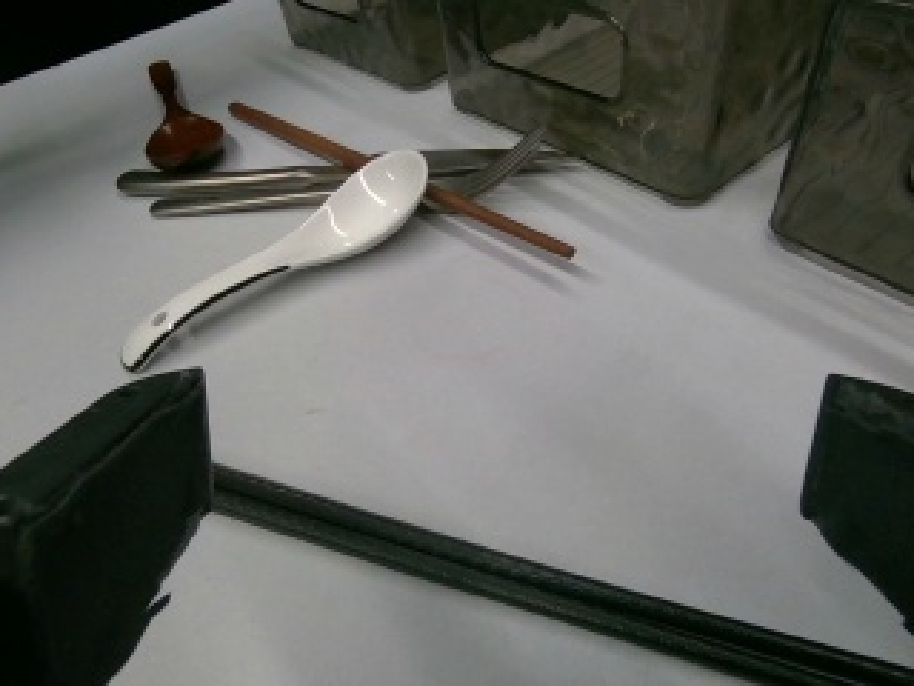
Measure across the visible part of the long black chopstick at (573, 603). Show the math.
True size ≈ 1.0 cm
Edges: (568, 622), (581, 578)
Size in pixels = √((581 − 568)² + (622 − 578)²) = 46 px
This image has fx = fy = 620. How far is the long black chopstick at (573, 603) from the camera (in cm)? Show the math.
Depth = focal length × true size ÷ size in pixels = 620 × 1.0 ÷ 46 = 13.5 cm
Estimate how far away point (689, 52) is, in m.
0.196
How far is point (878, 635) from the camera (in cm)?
12.5
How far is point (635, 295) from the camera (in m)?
0.204
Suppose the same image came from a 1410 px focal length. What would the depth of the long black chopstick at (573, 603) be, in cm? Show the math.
Depth = focal length × true size ÷ size in pixels = 1410 × 1.0 ÷ 46 = 30.7 cm
